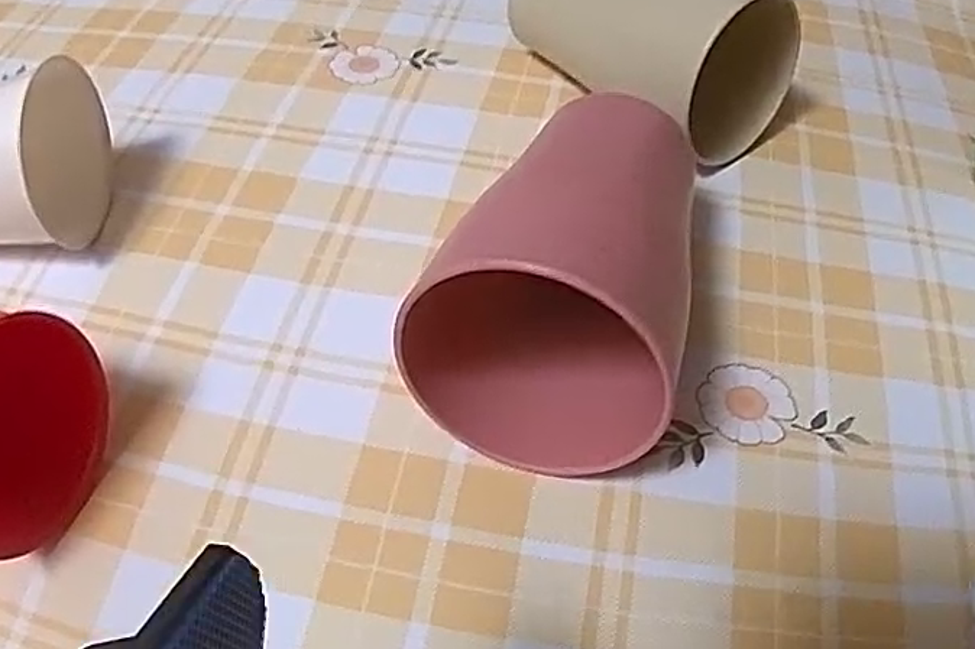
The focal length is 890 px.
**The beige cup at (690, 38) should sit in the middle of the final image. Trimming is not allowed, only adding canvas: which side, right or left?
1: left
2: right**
2: right

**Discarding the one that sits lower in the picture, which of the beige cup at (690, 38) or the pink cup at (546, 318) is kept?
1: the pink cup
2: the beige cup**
2: the beige cup

